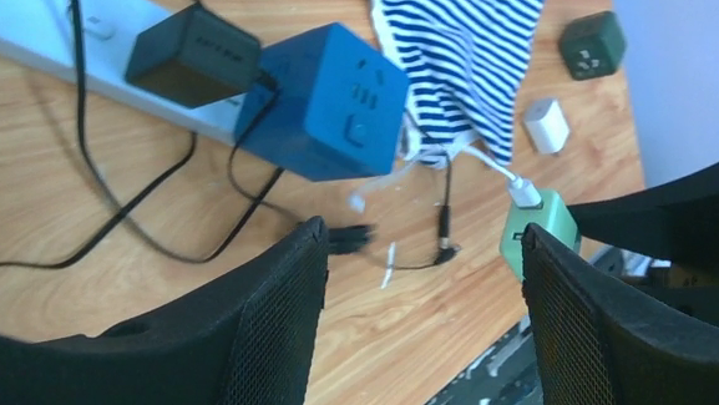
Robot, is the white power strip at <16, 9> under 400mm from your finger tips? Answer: yes
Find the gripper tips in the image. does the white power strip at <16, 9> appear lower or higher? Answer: higher
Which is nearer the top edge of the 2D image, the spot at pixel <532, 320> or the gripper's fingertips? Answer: the gripper's fingertips
